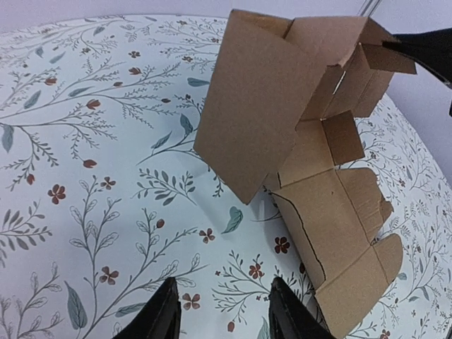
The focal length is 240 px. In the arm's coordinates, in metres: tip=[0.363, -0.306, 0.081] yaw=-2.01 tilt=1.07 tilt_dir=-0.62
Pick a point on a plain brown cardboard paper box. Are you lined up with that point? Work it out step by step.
Plain brown cardboard paper box: at (292, 81)
Going straight down, the gripper lands at: (189, 298)
Gap right in the picture: about 0.019 m
Gap up in the picture: about 0.085 m
Picture right, in the arm's axes = (cos(yaw), sin(yaw)) = (cos(-2.01), sin(-2.01)) = (-0.425, -0.905)
Picture up, in the arm's axes = (-sin(yaw), cos(yaw)) = (0.905, -0.425)
Move = gap right * picture right + gap up * picture up = 0.019 * (-0.425, -0.905) + 0.085 * (0.905, -0.425) = (0.069, -0.053) m
Target = tip + move = (0.363, -0.306) + (0.069, -0.053) = (0.432, -0.359) m
Length of the move = sqrt(0.069^2 + (-0.053)^2) = 0.087 m
Lined up (within 0.02 m)? 0.087 >= 0.02, so no
